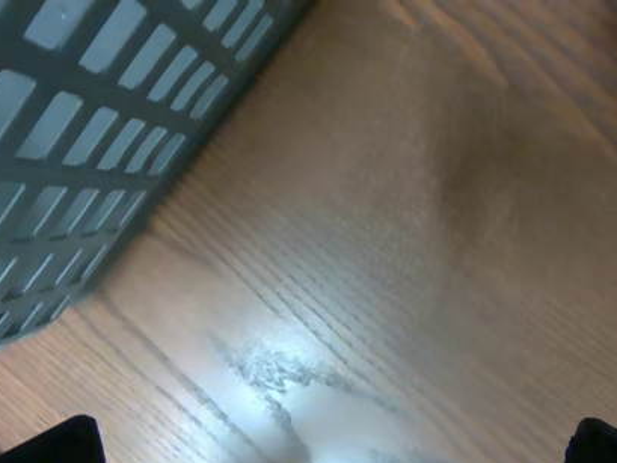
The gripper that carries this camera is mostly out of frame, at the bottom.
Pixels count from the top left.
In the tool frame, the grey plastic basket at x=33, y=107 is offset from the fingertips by 8.8 cm left, 5.3 cm up and 8.1 cm forward.
